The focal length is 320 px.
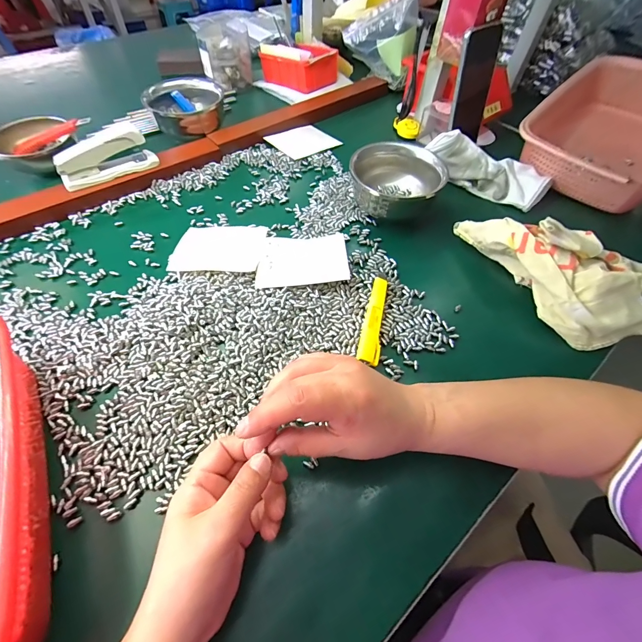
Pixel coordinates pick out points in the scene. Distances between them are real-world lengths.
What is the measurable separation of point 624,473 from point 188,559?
0.308 metres

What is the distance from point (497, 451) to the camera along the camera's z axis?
0.250 metres

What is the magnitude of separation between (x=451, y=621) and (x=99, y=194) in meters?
0.627

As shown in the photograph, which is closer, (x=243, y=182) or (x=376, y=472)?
(x=376, y=472)

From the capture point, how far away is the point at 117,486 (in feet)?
0.854

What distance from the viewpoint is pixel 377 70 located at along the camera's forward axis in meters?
0.684

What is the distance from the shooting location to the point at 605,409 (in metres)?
0.256

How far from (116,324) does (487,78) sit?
0.628 metres

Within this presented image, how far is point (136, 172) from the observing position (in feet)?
1.530

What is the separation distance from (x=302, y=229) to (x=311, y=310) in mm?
139

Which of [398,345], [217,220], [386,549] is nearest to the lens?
[386,549]

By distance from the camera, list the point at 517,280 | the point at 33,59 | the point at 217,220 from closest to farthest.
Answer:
the point at 517,280 → the point at 217,220 → the point at 33,59

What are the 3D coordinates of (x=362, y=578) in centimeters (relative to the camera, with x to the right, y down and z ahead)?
(3.1, 19.2, 23.8)

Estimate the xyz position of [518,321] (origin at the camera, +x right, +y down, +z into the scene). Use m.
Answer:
(0.245, 0.001, 0.398)

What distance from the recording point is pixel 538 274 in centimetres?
35.0

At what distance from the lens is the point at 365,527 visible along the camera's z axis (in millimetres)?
252

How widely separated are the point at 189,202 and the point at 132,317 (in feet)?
0.692

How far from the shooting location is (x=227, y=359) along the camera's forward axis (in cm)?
32.6

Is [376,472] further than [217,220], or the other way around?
[217,220]

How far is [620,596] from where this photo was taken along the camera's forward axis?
0.190 m

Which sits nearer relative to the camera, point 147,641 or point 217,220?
point 147,641

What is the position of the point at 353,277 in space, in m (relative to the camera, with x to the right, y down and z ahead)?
(0.040, -0.054, 0.393)

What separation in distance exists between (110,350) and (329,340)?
0.226m
